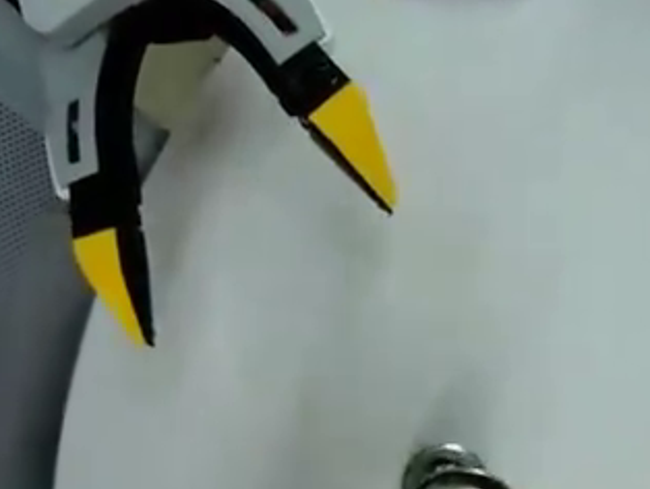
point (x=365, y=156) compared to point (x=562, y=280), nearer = point (x=365, y=156)
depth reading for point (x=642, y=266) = 17.9 centimetres
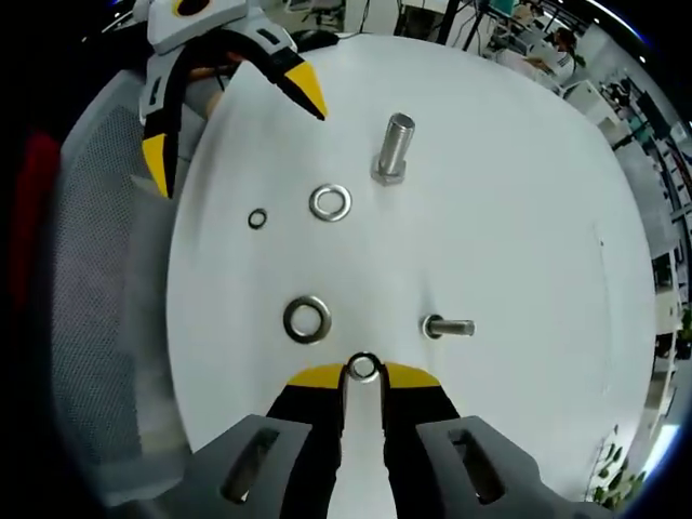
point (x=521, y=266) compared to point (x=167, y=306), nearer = point (x=167, y=306)
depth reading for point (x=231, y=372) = 15.1 centimetres
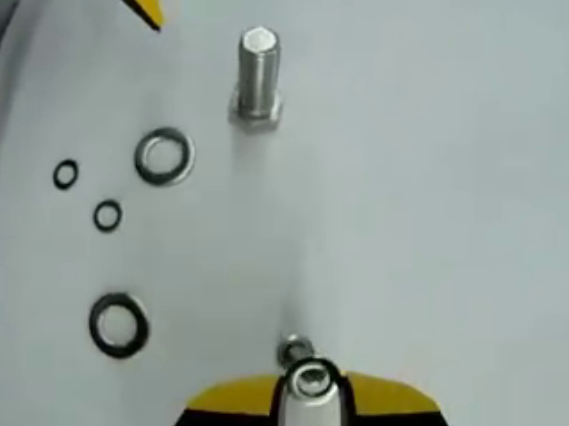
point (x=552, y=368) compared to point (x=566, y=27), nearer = point (x=552, y=368)
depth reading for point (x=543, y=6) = 28.5 centimetres
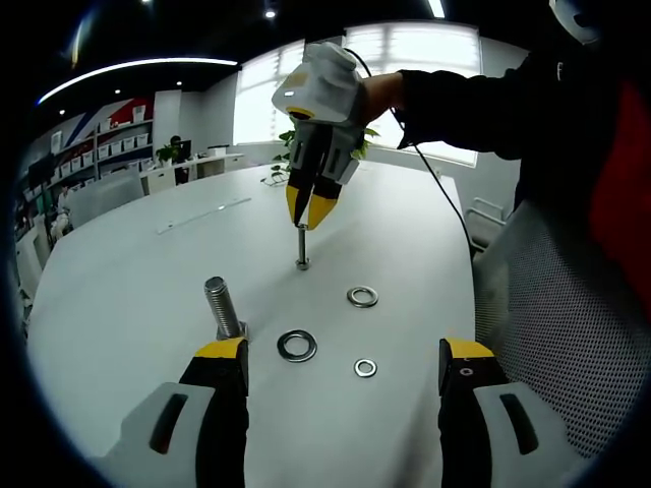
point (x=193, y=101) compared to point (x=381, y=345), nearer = point (x=381, y=345)
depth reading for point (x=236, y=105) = 332.8 centimetres
